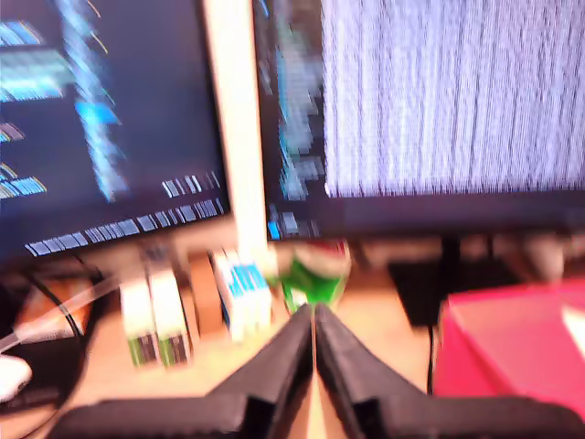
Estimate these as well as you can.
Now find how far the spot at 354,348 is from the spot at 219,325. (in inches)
It's about 18.6 in.
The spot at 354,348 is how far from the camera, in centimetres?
I'd say 9.8 cm.
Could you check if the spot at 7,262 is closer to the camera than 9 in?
no
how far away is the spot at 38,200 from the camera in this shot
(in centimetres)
The depth is 45.0 cm.
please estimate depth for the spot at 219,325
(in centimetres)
Around 54.5 cm.
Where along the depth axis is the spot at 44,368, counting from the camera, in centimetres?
That's 47.6 cm.
